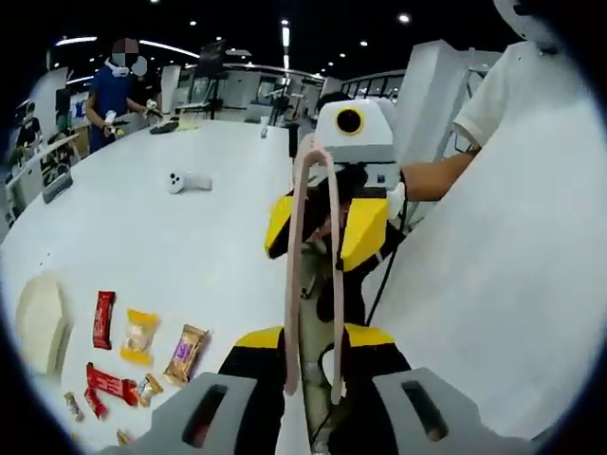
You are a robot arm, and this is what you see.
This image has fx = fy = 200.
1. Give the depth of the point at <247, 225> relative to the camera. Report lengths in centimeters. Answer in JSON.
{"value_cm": 41.7}
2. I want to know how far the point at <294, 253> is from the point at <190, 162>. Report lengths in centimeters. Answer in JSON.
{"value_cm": 72.1}
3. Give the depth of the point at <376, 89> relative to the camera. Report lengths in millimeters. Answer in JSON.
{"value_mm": 3680}
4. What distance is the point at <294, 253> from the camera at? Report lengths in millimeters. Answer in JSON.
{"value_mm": 99}
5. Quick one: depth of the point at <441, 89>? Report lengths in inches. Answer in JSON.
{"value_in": 58.9}
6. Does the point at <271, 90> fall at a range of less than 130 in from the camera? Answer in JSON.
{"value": false}
